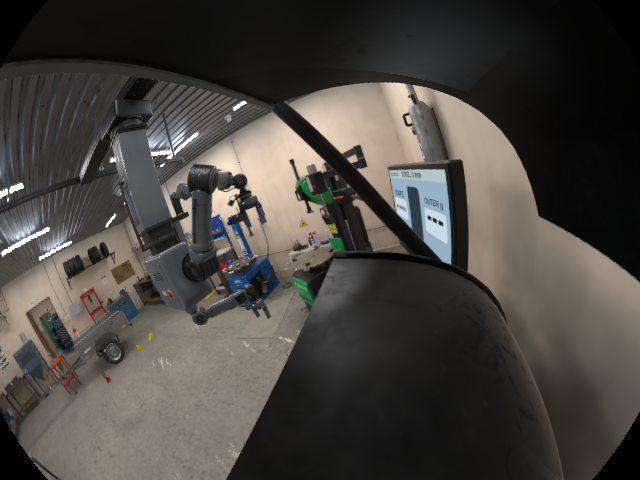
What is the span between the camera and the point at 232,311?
371.6 cm

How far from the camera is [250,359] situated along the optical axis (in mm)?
2323

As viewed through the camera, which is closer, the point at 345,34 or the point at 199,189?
the point at 345,34

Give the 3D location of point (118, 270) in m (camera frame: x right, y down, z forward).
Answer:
(-7.079, 1.071, 5.321)

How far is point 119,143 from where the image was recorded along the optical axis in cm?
59.7

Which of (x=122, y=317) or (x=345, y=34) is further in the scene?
(x=122, y=317)

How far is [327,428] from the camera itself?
0.117 meters

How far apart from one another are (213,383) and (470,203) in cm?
302.5

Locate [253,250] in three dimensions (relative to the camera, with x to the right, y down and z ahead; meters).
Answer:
(-1.401, 0.221, 4.461)

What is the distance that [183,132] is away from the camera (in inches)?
99.13

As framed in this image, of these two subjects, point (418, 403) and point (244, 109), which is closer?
point (418, 403)

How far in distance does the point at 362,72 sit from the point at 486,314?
0.405 m

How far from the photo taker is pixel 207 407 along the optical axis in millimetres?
1644

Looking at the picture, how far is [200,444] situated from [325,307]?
7.632 ft

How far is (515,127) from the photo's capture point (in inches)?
8.47

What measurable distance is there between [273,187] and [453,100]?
3438mm

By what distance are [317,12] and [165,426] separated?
3.096 metres

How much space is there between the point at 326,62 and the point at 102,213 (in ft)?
20.747

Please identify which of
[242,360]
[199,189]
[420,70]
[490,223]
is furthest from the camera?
[242,360]

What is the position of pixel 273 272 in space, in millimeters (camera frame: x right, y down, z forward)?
(-886, 619, 4072)

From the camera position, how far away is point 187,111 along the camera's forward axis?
2044 millimetres

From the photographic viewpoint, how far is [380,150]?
3.164 metres

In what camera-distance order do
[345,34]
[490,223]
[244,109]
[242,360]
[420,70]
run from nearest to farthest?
[345,34] → [420,70] → [490,223] → [242,360] → [244,109]
